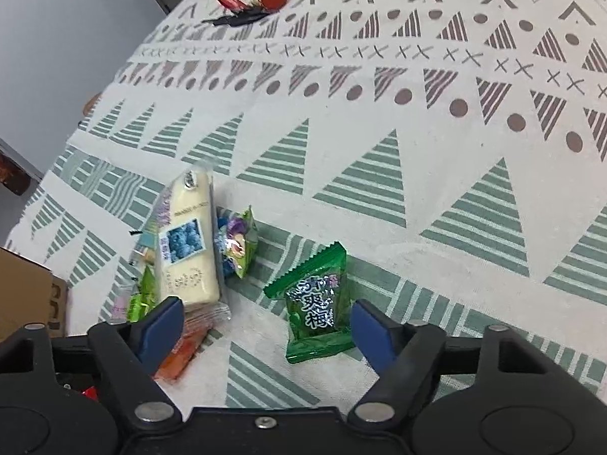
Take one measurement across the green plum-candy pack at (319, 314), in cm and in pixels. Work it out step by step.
Actual size ~ 5.6 cm
Opposite edges: (302, 263), (333, 355)
Size in the image = sqrt((333 - 302)**2 + (355 - 263)**2) = 97 px
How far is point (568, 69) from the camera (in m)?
0.214
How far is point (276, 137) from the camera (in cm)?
32.5
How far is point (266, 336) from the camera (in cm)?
22.9
